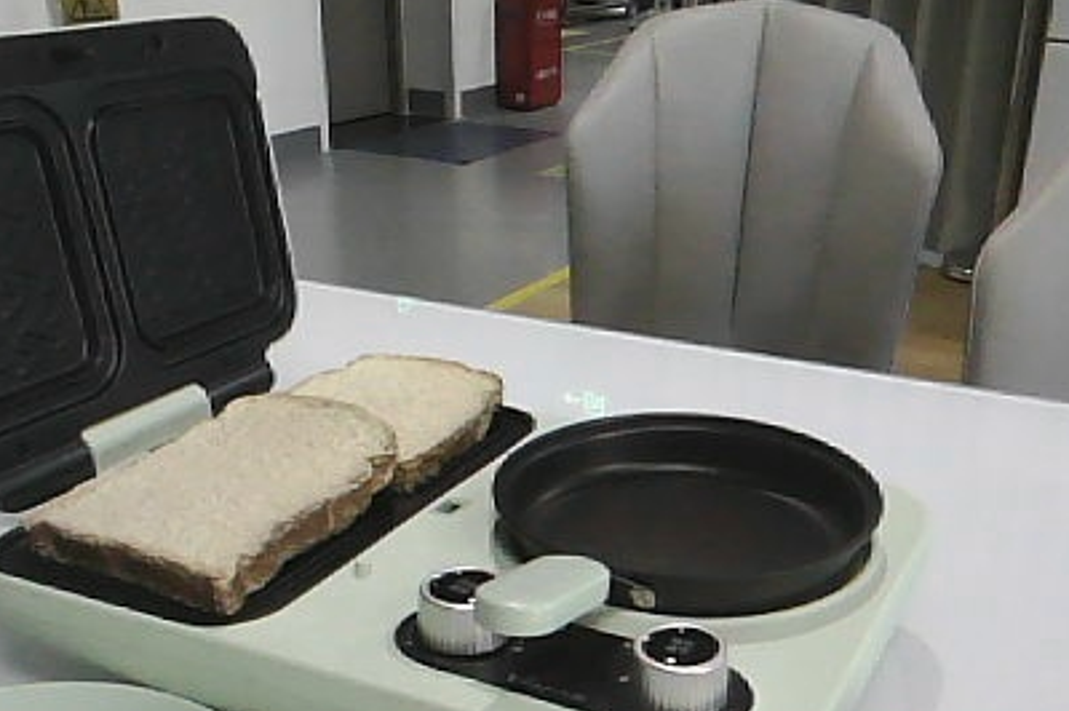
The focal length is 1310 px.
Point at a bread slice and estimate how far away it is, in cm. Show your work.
Location: (199, 519)
Opposite edges: (111, 574), (384, 426)
Apparent size = sqrt((384 - 111)^2 + (574 - 426)^2) = 311 px
Physical size ≈ 13.1 cm
Depth = focal length * physical size / apparent size = 1310 * 13.1 / 311 = 55.2 cm
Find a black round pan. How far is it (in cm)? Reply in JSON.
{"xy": [709, 514], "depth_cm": 58.6}
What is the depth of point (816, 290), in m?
1.794
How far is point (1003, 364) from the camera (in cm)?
125.1
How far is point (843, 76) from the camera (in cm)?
172.0
